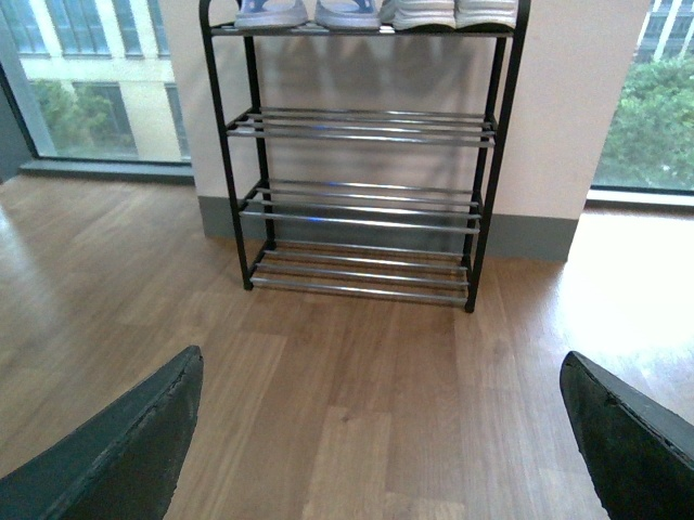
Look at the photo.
(1) Point 504,112 or point 113,216: which one is farther away from the camera?
Solution: Point 113,216
(2) distance point 274,228 and point 537,462
(Unit: centimeters)
Solution: Approx. 79.3 centimeters
(3) From the camera, how far is point 11,365, in centimeters?
Solution: Approx. 80.9 centimeters
(4) I need the actual distance from point 35,220 to point 113,216, not the on-screen one. (Unit: centimeters)
Solution: Approx. 22.9 centimeters
(5) Q: distance between point 41,220 and point 504,112, in centimeters?
Solution: Approx. 131.9 centimeters
(6) Does point 537,462 sit beyond the 100 centimeters mark from the camera? Answer yes or no.
Solution: No
